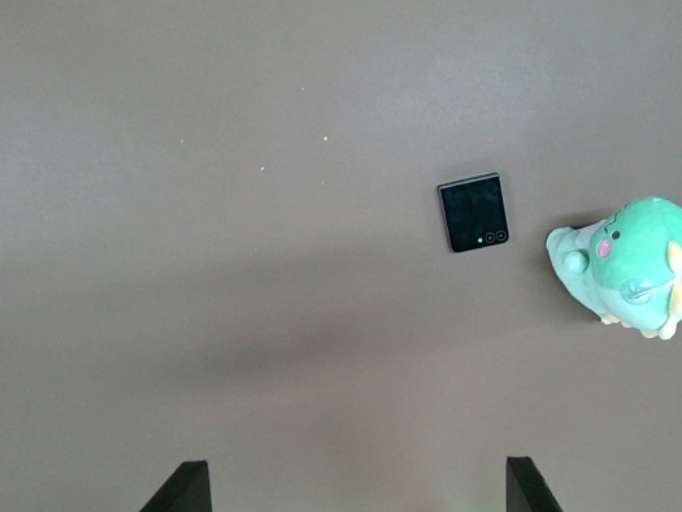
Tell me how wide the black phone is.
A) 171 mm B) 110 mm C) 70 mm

C) 70 mm

